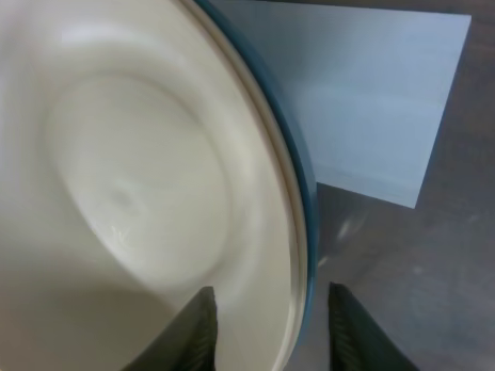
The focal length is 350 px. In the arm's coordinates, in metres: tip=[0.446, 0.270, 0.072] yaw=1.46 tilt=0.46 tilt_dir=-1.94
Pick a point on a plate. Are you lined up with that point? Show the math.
Plate: pixel (109, 202)
Going straight down, the gripper lands at: (333, 209)
Gap right in the image ≈ -0.121 m
Gap up in the image ≈ -0.010 m (as if seen from straight overhead; perspective puts the point's pixel above the landing spot)
Image right, in the arm's axes = (cos(yaw), sin(yaw)) = (cos(1.46), sin(1.46)) = (0.111, 0.994)
Image up, in the arm's axes = (-sin(yaw), cos(yaw)) = (-0.994, 0.111)
Move = gap right × image right + gap up × image up = -0.121 × (0.111, 0.994) + (-0.010) × (-0.994, 0.111) = (-0.003, -0.121) m
New position = tip + move = (0.446, 0.270) + (-0.003, -0.121) = (0.443, 0.149) m
Length of the move = √((-0.003)² + (-0.121)²) = 0.121 m
Lined up (within 0.02 m)? 0.121 ≥ 0.02, so no
